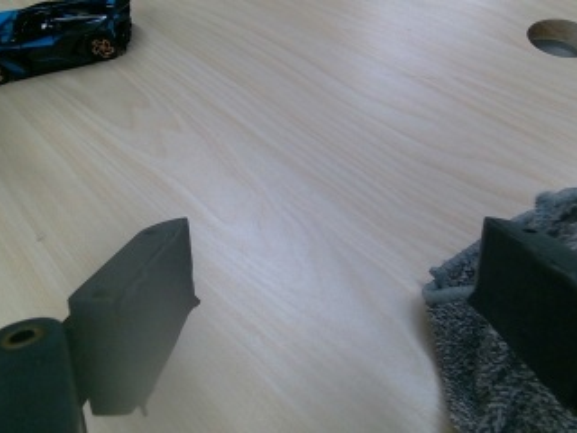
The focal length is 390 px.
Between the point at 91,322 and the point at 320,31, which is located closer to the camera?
the point at 91,322

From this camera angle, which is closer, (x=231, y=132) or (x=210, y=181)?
(x=210, y=181)

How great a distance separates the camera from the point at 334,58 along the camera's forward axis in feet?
0.99

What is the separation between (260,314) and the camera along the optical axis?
0.648 ft

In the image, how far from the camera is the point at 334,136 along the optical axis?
0.26 metres

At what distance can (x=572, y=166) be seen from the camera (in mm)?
226

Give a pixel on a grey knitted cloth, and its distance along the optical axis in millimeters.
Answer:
(496, 386), 143 millimeters

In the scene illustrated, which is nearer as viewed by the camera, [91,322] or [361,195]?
[91,322]

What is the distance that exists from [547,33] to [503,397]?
298 millimetres

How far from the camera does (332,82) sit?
0.29 m

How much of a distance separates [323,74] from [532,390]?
0.778 feet

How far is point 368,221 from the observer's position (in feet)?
0.72

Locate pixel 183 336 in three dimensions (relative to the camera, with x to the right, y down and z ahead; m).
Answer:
(-0.052, 0.059, 0.195)

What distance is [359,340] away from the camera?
18.5 cm

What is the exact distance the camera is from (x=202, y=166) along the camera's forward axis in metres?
0.25

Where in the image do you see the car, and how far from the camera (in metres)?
(45, 35), 0.310 metres

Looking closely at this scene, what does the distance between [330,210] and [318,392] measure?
0.10 metres

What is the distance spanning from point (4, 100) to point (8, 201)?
0.11m

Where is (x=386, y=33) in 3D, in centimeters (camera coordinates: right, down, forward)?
(7.9, -14.8, 31.2)
